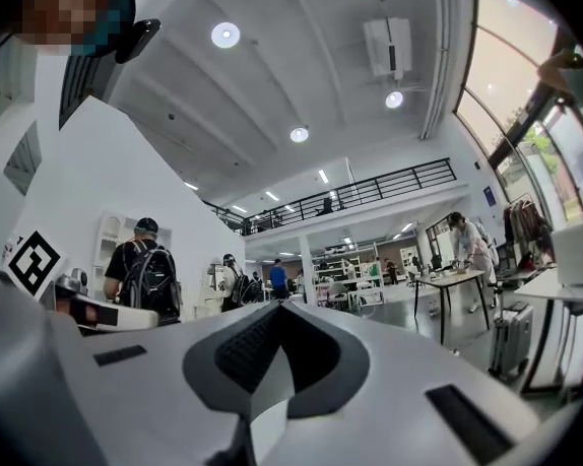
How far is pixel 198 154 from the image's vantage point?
19.388ft

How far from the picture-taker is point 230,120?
475.9 centimetres

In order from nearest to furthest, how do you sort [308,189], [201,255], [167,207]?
[167,207] → [201,255] → [308,189]

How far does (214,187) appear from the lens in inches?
327.87

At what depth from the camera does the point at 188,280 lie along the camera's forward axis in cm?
223.2

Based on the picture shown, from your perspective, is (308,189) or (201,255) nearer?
(201,255)

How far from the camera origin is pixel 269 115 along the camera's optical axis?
4832mm

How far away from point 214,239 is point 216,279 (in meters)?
0.878

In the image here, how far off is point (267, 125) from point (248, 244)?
5.038m

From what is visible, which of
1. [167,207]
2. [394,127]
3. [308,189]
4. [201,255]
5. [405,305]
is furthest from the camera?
[308,189]

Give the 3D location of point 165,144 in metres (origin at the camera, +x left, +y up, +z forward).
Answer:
(5.488, 3.878, 4.867)

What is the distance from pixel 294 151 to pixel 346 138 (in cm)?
227.1

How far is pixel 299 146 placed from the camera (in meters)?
6.105

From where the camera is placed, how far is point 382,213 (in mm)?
4272

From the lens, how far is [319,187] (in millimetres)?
8593

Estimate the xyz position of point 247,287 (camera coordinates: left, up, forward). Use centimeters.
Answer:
(68.0, -86.0, 225.7)

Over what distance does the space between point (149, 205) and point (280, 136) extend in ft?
18.743

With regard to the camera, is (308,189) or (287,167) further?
(308,189)

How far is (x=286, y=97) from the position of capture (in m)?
4.239

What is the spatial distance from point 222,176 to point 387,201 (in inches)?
304.97

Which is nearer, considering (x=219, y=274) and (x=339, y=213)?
(x=219, y=274)

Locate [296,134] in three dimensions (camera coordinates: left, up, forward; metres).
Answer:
(-0.175, 3.056, 4.266)

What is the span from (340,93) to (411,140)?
3.118 m
